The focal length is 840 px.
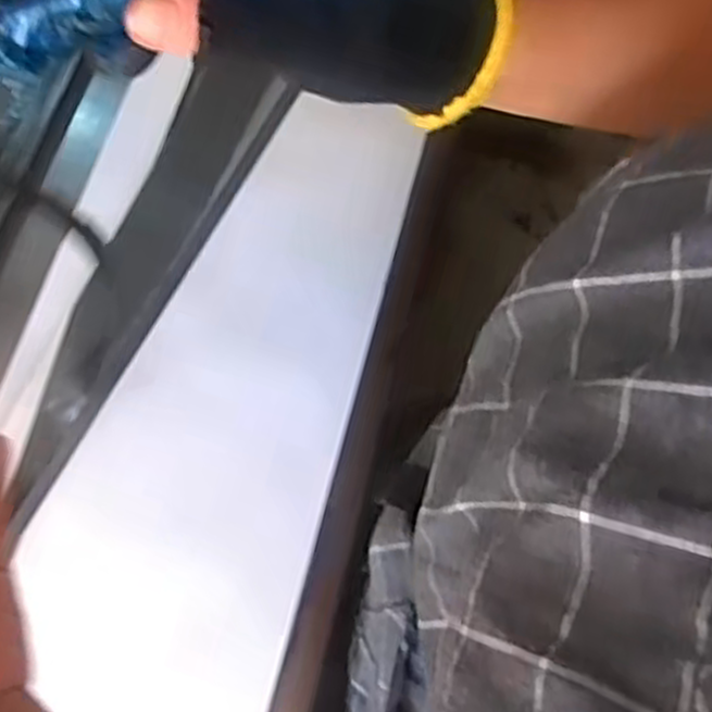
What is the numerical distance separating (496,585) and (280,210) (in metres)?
0.33

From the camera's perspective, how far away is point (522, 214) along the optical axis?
57.2 cm

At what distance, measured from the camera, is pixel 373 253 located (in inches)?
21.58

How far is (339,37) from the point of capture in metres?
0.26

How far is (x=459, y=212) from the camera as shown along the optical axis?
1.845ft

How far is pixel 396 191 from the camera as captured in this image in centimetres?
54.4

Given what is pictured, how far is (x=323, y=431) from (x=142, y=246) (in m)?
0.15

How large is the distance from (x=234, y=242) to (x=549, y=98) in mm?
240

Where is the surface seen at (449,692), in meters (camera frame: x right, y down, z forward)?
(0.022, 0.088, 0.254)

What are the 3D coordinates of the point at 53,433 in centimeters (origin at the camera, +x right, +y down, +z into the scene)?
(-18.4, 4.5, 50.2)

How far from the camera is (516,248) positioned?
0.58m

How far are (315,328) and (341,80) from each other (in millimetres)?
276

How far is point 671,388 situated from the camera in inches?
9.37

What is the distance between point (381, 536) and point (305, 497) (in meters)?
0.08

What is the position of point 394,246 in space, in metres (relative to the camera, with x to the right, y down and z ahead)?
(0.022, -0.073, 0.550)

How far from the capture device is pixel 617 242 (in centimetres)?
27.3

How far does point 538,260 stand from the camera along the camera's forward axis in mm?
307

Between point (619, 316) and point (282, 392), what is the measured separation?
0.28 meters
